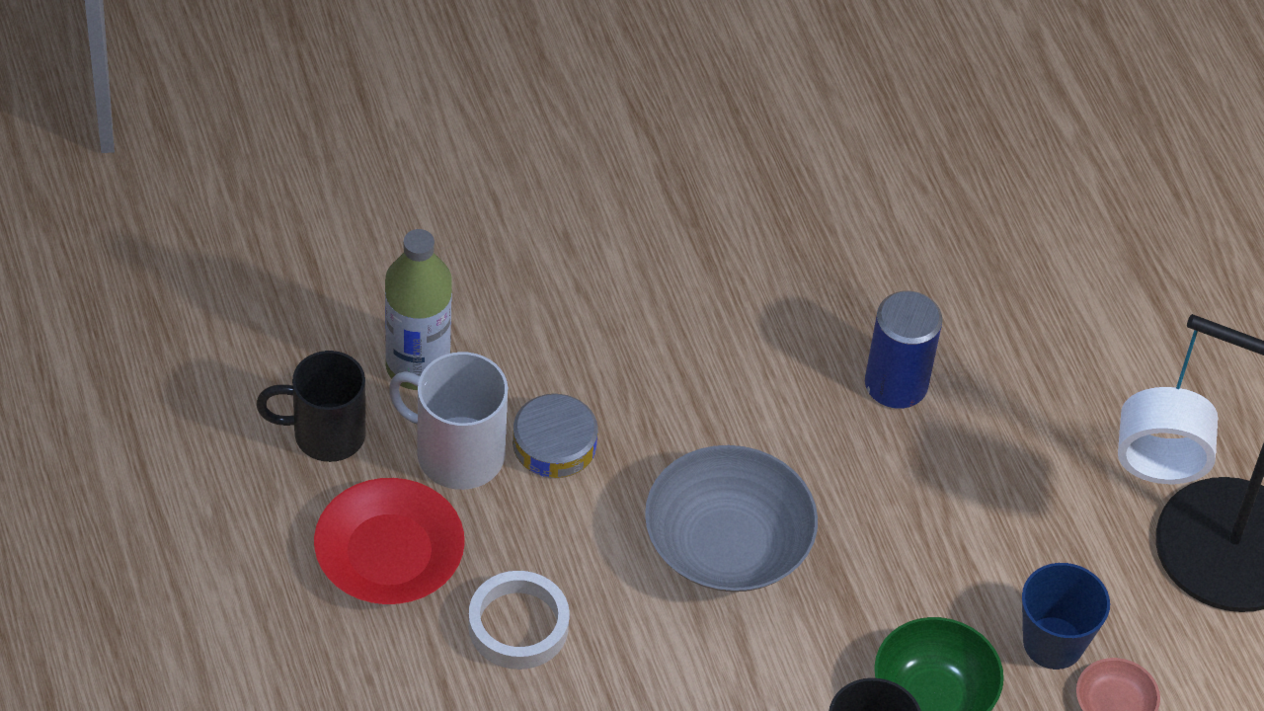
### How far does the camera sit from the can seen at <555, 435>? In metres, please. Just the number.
3.50

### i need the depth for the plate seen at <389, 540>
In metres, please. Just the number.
3.46

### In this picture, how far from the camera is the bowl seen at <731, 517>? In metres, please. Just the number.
3.49

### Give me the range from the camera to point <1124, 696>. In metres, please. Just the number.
3.40

